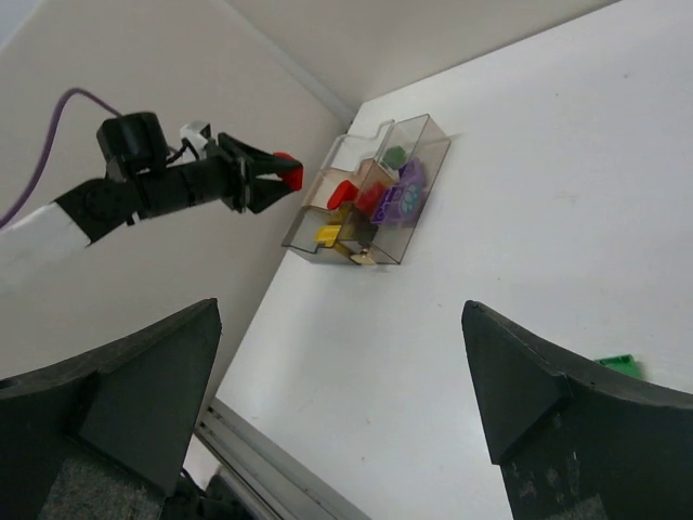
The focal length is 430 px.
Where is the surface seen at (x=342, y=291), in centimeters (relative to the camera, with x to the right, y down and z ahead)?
(-2.1, 5.5, 65.9)

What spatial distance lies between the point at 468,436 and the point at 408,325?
0.518ft

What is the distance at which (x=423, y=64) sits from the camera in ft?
2.624

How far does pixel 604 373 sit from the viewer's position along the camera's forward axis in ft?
0.280

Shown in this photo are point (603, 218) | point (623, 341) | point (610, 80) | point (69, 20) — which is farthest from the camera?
point (69, 20)

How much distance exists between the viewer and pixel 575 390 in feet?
0.245

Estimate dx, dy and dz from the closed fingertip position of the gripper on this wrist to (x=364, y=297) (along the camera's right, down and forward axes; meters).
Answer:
(0.018, 0.040, 0.465)

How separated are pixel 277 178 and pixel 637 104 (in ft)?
1.488

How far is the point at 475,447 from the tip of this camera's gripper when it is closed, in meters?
0.308

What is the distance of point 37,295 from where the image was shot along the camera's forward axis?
0.659 meters

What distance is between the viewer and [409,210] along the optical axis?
1.991ft

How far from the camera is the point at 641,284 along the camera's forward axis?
0.357 m

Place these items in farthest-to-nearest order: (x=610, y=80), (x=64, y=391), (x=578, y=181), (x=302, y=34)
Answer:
(x=302, y=34)
(x=610, y=80)
(x=578, y=181)
(x=64, y=391)

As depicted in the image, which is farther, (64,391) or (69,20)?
(69,20)

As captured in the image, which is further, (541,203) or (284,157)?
(284,157)

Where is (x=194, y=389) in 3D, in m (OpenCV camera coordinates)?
(-0.048, 0.040, 0.127)

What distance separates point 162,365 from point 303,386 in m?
0.530

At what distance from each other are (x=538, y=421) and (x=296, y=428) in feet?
1.776

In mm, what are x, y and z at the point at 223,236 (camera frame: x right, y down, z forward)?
(-261, -39, 836)

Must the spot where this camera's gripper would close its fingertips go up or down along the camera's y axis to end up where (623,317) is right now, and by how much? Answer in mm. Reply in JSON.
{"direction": "down", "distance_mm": 33}

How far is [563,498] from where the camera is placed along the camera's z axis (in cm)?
7.8

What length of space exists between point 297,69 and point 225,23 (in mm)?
170

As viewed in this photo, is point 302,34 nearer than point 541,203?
No

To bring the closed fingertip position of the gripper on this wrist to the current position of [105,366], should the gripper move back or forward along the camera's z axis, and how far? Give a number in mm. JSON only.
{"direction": "back", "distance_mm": 63}

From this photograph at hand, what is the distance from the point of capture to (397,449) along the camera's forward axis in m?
0.446

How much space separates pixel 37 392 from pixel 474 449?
38.9 centimetres

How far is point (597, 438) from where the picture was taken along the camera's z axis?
0.066 m
